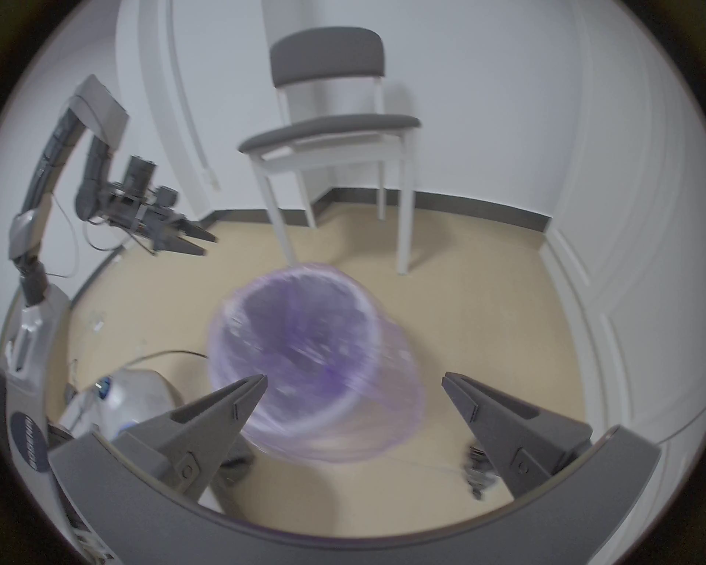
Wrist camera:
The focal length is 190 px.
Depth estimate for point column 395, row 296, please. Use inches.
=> 21.8 in
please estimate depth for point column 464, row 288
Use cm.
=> 54.4 cm
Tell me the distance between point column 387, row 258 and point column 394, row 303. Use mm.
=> 200 mm
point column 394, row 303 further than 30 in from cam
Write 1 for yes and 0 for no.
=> 0
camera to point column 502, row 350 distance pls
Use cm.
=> 39.1 cm
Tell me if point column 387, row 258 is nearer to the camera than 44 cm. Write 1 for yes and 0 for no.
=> 0
